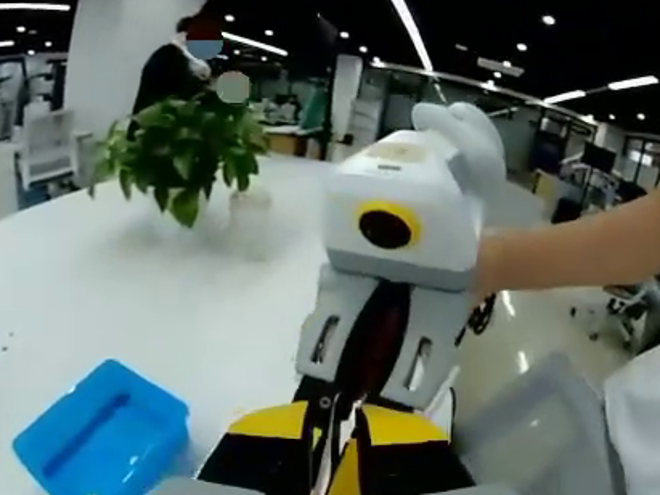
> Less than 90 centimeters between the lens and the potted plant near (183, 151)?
Yes.
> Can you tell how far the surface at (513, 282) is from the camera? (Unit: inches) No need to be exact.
Depth: 9 inches.
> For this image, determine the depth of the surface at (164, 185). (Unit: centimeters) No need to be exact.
Estimated at 59 centimeters.
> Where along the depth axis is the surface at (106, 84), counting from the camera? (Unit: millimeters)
About 2296 millimeters from the camera.
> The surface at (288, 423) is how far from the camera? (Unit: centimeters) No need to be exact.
I'd estimate 9 centimeters.
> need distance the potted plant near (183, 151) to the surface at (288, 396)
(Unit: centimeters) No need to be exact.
Just about 43 centimeters.
